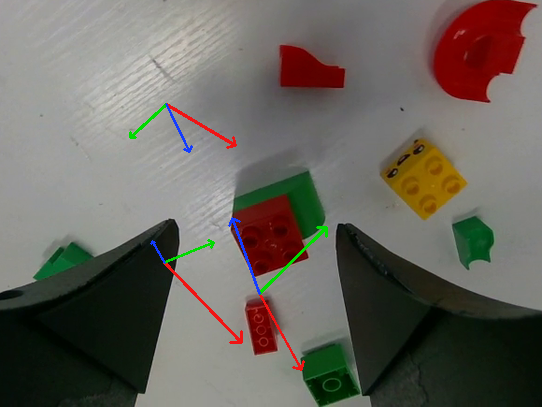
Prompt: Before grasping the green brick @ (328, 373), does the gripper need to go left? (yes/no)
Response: no

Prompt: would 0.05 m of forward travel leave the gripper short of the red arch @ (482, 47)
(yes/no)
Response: yes

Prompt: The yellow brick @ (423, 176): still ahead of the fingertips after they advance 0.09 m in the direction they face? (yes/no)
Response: no

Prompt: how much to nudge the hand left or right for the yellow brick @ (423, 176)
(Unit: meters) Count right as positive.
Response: 0.088

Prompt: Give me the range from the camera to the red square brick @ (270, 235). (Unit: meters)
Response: 0.187

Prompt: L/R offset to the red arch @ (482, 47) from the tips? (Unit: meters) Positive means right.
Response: 0.108

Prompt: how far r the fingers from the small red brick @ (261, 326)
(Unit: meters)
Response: 0.119

